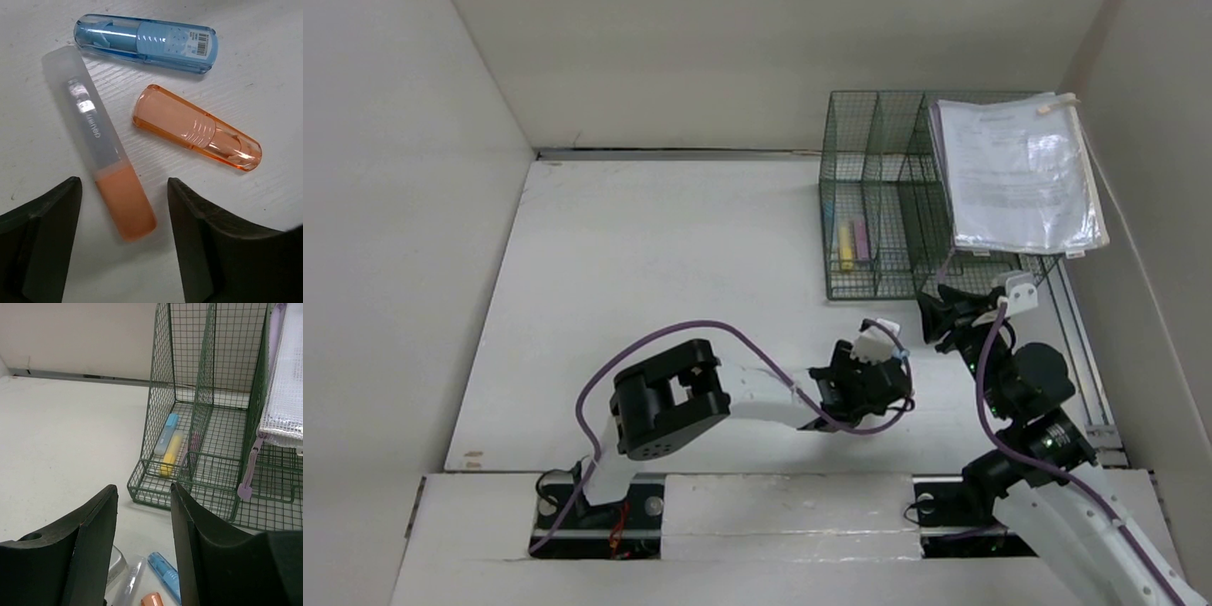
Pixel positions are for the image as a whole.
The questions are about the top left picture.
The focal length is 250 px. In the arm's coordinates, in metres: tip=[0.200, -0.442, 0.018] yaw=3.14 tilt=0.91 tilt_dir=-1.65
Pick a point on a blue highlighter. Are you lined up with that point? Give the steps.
Blue highlighter: at (147, 43)
Spot straight below the gripper: (123, 182)
Offset right in the picture ≈ 0.014 m
Offset up in the picture ≈ 0.080 m
Picture right, in the arm's axes = (cos(yaw), sin(yaw)) = (cos(3.14), sin(3.14)) = (-1.000, 0.002)
Picture up, in the arm's axes = (-sin(yaw), cos(yaw)) = (-0.002, -1.000)
Move = offset right * picture right + offset up * picture up = 0.014 * (-1.000, 0.002) + 0.080 * (-0.002, -1.000) = (-0.014, -0.080) m
Target = tip + move = (0.200, -0.442) + (-0.014, -0.080) = (0.186, -0.522) m
Distance to move = sqrt((-0.014)^2 + (-0.080)^2) = 0.081 m
Lined up (within 0.02 m)? 0.081 >= 0.02, so no
